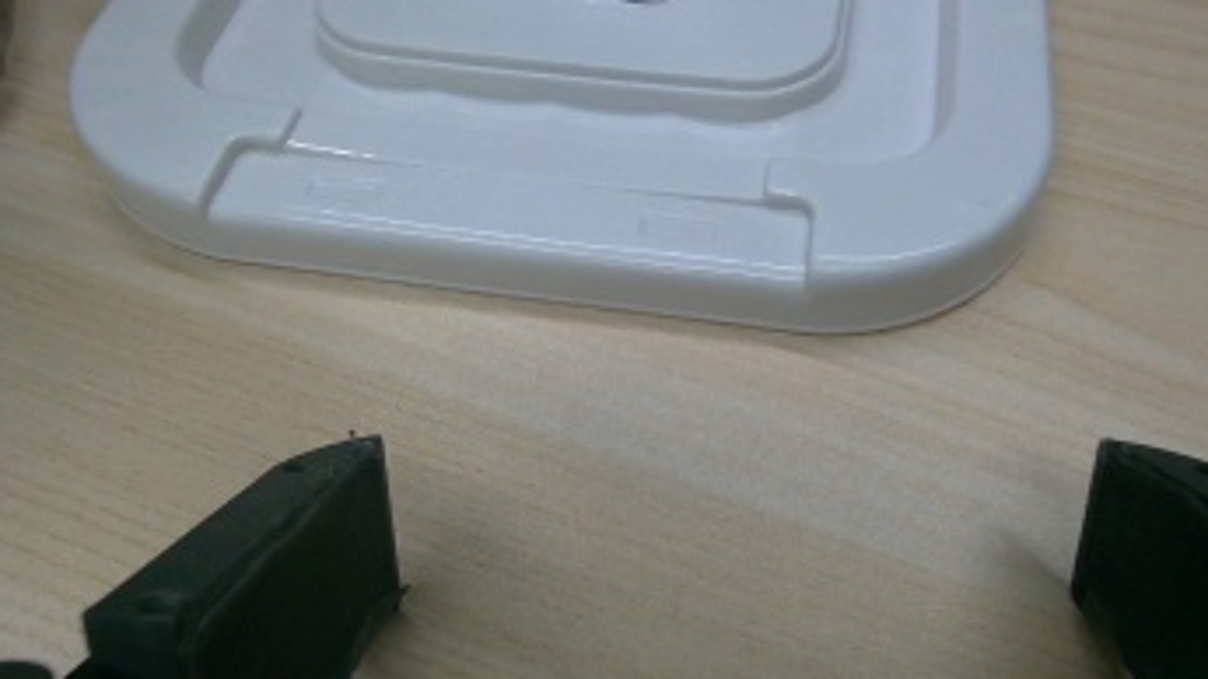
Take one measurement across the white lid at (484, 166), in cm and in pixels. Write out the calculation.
Physical size ≈ 14.8 cm
Endpoints: (106, 166), (1045, 166)
Apparent size = 1045 - 106 = 939 px
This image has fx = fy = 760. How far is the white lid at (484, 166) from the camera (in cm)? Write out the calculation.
Distance from the camera = focal length × physical size / apparent size = 760 × 14.8 / 939 = 12.0 cm
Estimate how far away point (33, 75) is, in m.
0.148
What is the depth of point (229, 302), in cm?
12.2
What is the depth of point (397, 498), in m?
0.106
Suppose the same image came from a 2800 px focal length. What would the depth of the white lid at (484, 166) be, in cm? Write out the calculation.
Distance from the camera = focal length × physical size / apparent size = 2800 × 14.8 / 939 = 44.1 cm
